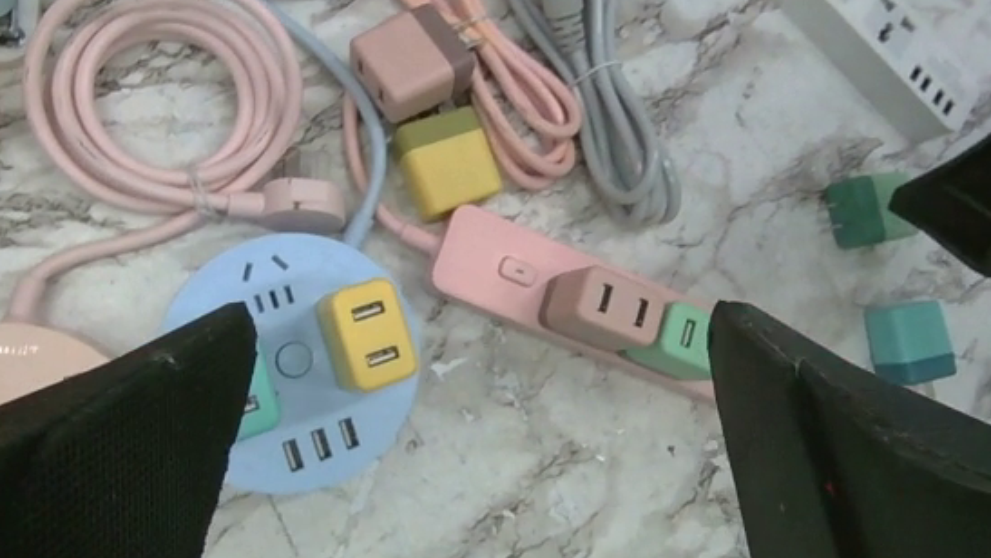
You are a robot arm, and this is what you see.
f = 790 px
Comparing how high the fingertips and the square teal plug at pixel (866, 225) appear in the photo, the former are lower.
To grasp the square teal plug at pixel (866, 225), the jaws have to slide right.
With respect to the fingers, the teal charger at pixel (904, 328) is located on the right.
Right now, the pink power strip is 8.6 inches from the gripper tips.
